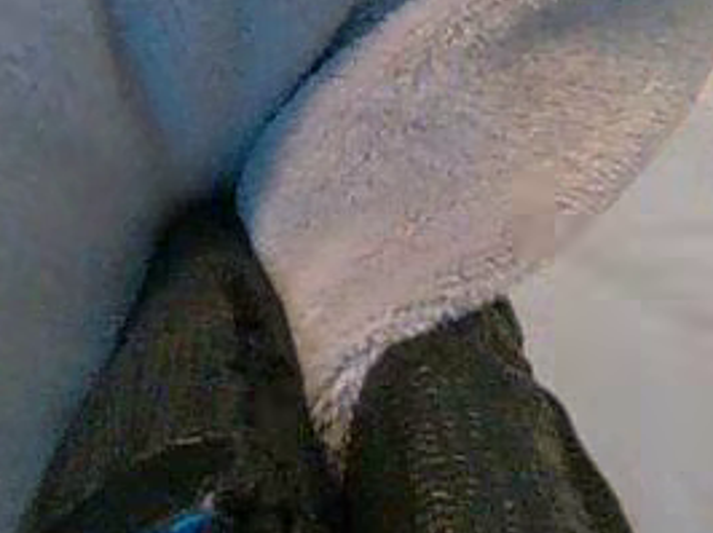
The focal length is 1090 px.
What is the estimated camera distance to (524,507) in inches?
2.57

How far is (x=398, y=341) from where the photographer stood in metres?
0.076

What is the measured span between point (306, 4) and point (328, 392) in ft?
0.091

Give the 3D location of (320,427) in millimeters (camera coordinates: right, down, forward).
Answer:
(-3, 10, 73)

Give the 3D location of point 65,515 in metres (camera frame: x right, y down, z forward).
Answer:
(-0.017, 0.014, 0.062)

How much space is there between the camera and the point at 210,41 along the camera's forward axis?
0.254 feet

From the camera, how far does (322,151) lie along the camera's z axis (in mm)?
80

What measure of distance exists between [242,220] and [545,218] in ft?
0.075

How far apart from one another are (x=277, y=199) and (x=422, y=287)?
13 millimetres

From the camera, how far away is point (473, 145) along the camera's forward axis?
81 millimetres

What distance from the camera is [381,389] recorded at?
0.241 feet

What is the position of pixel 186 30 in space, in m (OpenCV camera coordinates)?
(-0.012, -0.017, 0.076)

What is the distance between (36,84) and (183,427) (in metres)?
0.025

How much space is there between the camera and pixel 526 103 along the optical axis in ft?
0.268

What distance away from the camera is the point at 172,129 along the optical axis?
81 millimetres

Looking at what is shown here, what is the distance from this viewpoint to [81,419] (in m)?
0.067
